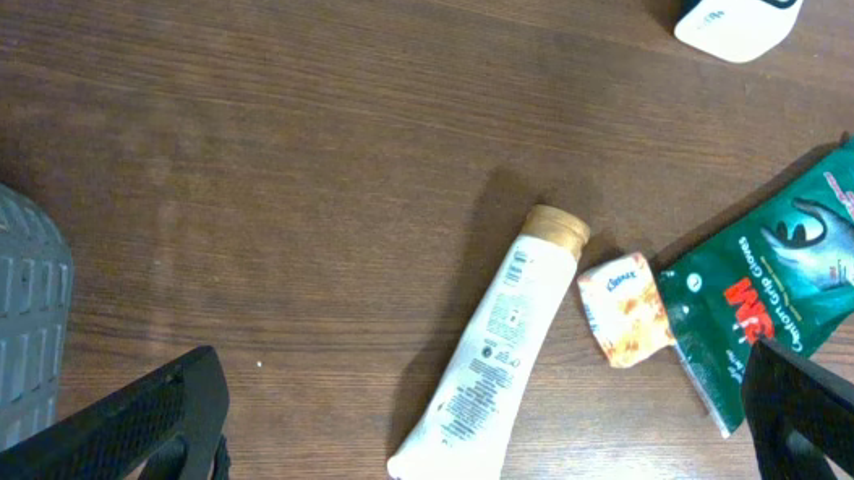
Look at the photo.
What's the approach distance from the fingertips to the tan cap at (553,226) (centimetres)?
~25.1 centimetres
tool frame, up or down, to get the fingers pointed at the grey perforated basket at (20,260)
Down
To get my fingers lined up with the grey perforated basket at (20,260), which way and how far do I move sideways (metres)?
Left 0.199 metres
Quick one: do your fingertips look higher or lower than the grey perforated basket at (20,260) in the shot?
Lower
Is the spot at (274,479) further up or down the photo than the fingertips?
Down
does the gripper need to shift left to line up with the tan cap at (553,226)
No
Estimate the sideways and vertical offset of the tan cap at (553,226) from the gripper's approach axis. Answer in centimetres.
Right 4.7 centimetres, down 11.4 centimetres
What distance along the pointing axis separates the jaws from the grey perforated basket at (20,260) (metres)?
~0.116 metres
